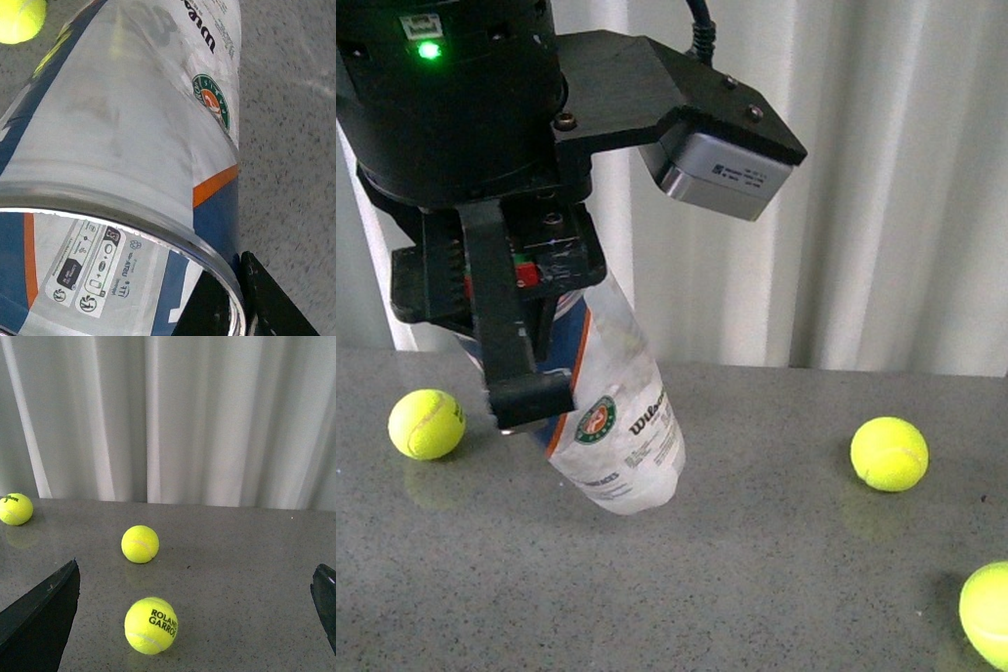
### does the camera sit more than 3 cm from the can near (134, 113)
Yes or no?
Yes.

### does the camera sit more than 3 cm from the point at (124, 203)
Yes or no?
Yes.

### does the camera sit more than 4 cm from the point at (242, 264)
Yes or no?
Yes.

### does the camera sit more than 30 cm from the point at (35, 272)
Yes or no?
No.

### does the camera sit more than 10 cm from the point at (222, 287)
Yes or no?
No.

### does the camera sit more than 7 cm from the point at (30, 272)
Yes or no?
Yes.

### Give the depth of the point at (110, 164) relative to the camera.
Looks like 7.4 cm.

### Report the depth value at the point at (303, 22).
29.5 cm or so.

